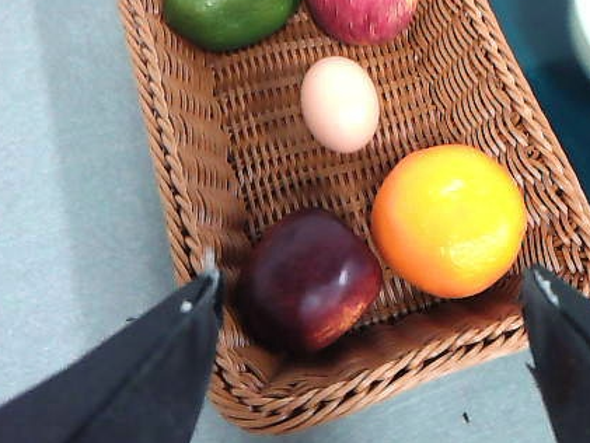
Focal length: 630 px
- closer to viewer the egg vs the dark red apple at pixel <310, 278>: the dark red apple
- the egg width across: 43 mm
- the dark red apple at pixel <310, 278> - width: 57 mm
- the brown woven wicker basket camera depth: 368 mm
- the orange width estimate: 73 mm
